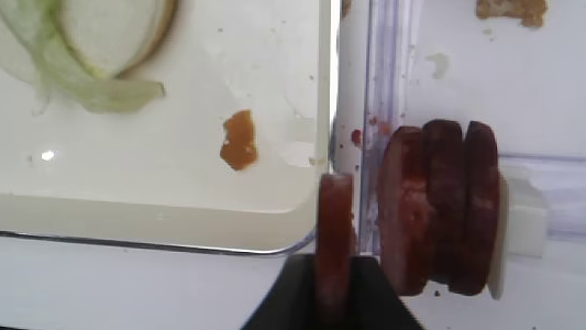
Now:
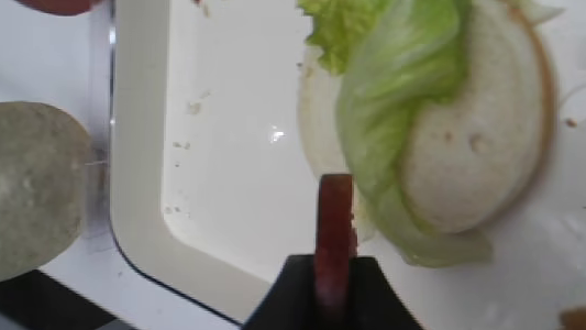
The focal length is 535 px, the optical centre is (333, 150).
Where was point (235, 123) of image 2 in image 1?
out of view
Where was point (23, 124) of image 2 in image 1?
out of view
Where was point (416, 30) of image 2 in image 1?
out of view
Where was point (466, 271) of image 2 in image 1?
[149, 112]
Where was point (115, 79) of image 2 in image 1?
out of view
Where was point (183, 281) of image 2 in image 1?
out of view
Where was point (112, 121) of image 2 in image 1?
out of view
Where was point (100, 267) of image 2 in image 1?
out of view
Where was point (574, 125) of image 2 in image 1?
out of view
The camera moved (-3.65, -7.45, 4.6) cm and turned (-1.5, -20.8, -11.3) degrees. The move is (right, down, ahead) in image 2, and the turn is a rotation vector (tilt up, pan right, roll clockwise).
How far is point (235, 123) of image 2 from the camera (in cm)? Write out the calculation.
Match in image 1: out of view, so can't triangulate
Depth by eye ≈ 24.5 cm
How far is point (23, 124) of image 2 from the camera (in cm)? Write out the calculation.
Match in image 1: out of view, so can't triangulate
Depth by eye ≈ 25.7 cm
